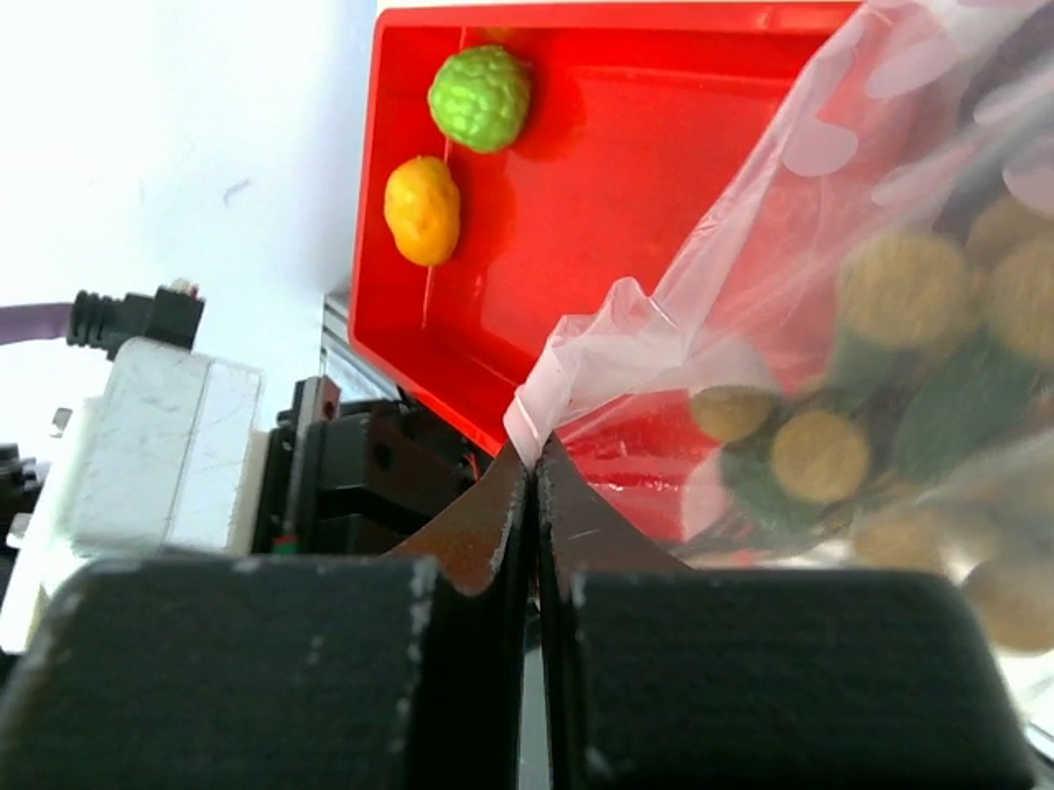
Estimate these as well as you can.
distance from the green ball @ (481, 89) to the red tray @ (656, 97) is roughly 4.9 inches
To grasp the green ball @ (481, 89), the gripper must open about 2.7 inches.
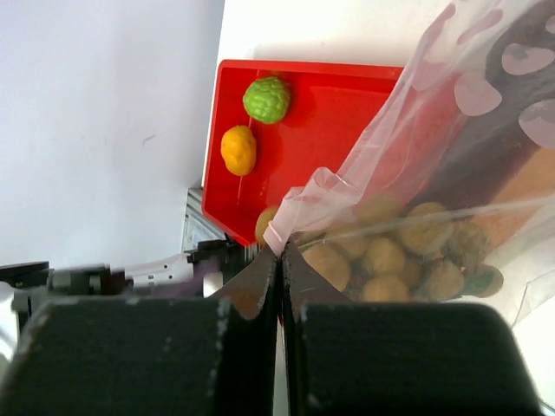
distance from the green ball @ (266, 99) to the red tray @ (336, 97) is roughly 4.2 inches
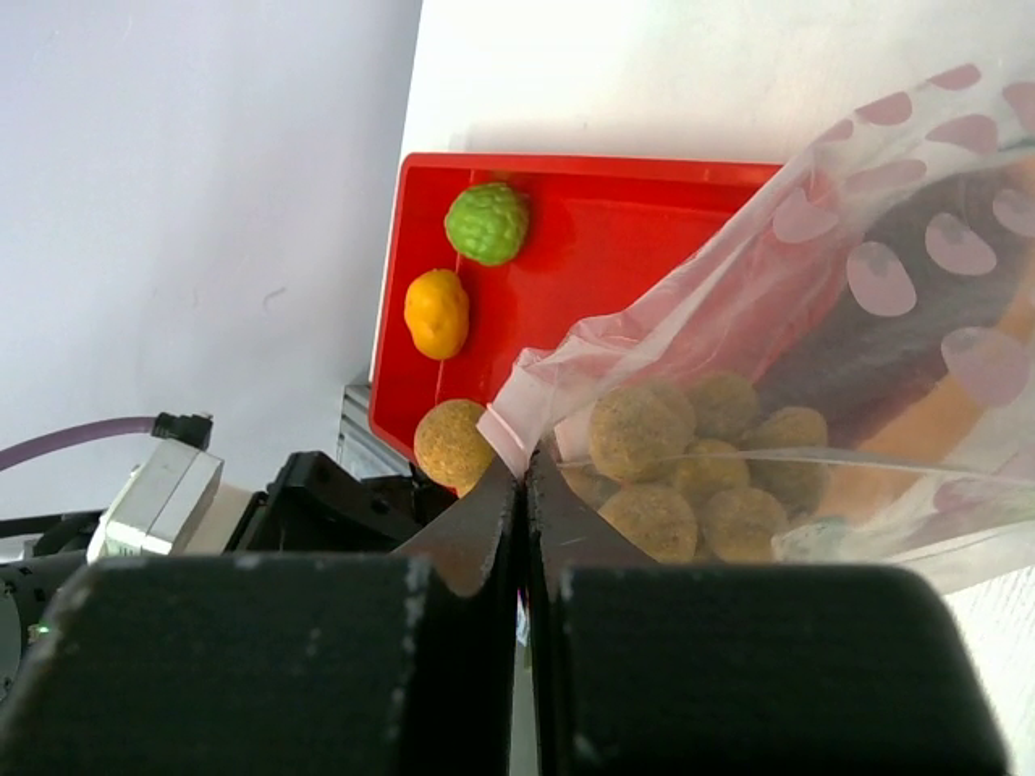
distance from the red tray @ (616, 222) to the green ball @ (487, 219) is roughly 4.5 inches
